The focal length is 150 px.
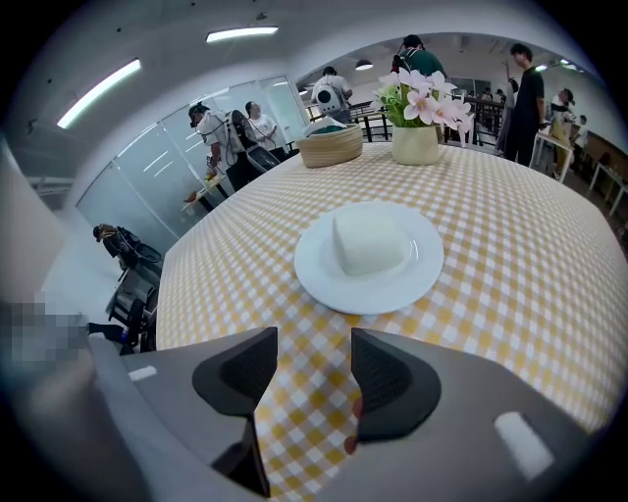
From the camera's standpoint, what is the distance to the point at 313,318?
0.424ft

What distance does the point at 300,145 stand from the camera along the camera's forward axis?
1.193ft

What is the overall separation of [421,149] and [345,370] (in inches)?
14.37

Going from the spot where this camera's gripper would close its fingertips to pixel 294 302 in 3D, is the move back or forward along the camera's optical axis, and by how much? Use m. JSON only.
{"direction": "forward", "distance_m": 0.040}

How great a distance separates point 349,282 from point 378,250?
4.1 centimetres

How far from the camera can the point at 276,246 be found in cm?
21.7

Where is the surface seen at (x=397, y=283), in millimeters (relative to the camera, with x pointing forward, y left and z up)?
(122, -75, -25)

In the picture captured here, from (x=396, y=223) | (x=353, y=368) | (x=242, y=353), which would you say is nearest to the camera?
(x=242, y=353)

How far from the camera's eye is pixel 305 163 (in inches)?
16.39

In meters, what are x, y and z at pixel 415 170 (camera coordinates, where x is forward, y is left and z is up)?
(0.235, -0.199, 0.169)

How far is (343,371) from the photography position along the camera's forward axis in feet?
0.306

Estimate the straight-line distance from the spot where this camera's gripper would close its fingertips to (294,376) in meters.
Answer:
0.046

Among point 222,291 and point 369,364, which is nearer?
point 369,364

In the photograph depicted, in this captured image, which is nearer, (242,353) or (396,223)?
(242,353)

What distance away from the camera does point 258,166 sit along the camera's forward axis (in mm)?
1385

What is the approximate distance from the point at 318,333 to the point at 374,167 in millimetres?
344

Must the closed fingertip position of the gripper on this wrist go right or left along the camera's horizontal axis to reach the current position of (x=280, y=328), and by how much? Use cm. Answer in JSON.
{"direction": "left", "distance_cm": 2.6}

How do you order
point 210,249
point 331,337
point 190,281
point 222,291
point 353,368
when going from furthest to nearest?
point 210,249, point 190,281, point 222,291, point 331,337, point 353,368

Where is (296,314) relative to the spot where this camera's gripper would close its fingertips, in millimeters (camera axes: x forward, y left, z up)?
(31, 10, -3)

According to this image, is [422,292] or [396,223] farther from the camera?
[396,223]

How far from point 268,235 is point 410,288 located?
21.7 cm

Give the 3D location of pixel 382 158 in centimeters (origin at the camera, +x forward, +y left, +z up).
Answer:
(31.3, -16.9, 24.4)

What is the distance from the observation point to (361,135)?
33.7 cm

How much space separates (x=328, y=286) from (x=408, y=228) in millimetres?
114

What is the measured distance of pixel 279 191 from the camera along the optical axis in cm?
37.6

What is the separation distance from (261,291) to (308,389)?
0.116 meters

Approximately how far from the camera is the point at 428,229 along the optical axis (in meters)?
0.142
